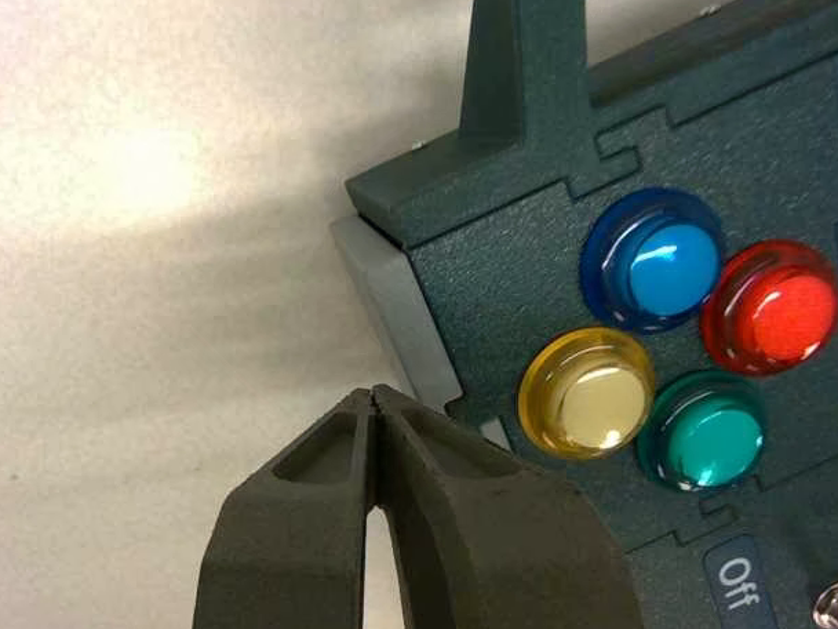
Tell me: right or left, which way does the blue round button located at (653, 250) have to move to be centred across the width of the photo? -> left
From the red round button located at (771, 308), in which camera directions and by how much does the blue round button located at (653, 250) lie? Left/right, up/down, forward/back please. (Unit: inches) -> 1 left, 0 up, 0 back
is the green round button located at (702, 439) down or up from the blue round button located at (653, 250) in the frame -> down
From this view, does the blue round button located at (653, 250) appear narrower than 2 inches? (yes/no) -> Yes
